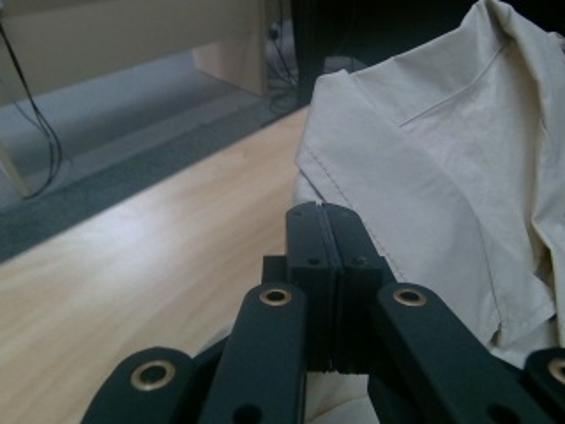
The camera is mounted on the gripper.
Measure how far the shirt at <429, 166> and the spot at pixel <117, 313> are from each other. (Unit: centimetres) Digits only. 20.8
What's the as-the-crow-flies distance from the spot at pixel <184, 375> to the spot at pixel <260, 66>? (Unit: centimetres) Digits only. 197.4
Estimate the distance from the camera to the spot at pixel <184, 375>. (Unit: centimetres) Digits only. 5.7
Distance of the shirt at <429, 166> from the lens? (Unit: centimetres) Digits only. 16.2
